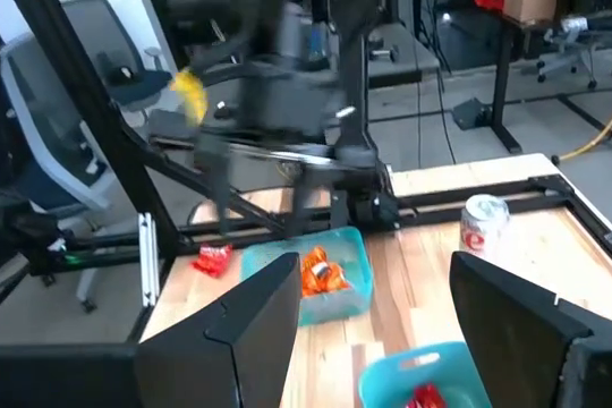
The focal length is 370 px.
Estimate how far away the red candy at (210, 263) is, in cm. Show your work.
True size ≈ 4.8 cm
Opposite edges: (205, 273), (218, 248)
Size in the image = √((218 - 205)² + (273 - 248)²) = 28 px
Depth = focal length · true size / size in the image = 370 · 4.8 / 28 = 63.4 cm
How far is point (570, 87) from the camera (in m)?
3.032
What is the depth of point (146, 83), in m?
2.802
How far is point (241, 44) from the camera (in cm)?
27.1
